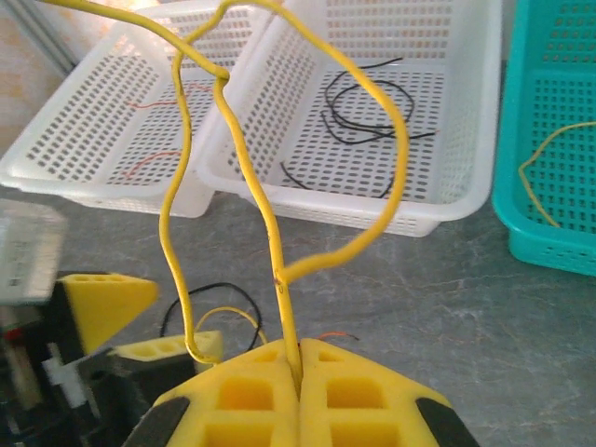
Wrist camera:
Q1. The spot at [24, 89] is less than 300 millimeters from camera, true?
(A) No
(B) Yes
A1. A

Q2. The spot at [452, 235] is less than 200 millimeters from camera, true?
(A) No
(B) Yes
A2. A

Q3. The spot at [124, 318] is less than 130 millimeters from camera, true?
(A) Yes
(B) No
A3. B

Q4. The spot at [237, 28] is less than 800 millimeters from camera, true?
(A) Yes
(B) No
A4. A

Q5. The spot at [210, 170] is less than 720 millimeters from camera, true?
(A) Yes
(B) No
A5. A

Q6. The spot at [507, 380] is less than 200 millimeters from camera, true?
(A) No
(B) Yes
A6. A

